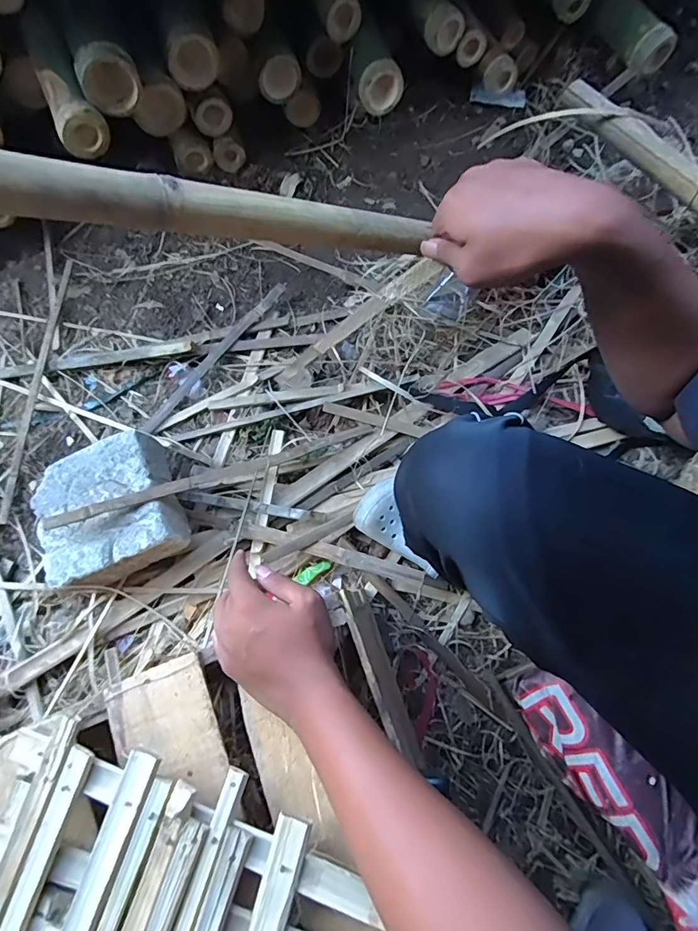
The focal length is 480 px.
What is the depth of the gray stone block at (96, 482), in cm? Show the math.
Edges: (43, 564), (188, 521)
Physical size ~ 24.5 cm
Size in the image = sqrt((188 - 43)**2 + (564 - 521)**2) = 151 px
Depth = focal length * physical size / size in the image = 480 * 24.5 / 151 = 77.9 cm
